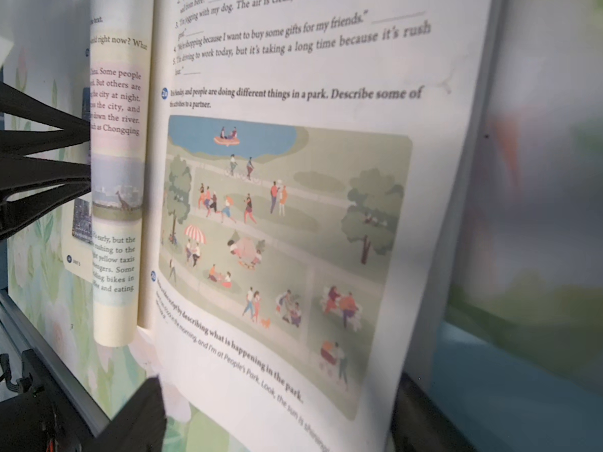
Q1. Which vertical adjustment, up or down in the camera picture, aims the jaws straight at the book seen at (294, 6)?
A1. up

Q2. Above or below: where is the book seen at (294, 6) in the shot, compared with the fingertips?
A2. above

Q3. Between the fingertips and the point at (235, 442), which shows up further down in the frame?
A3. the point at (235, 442)

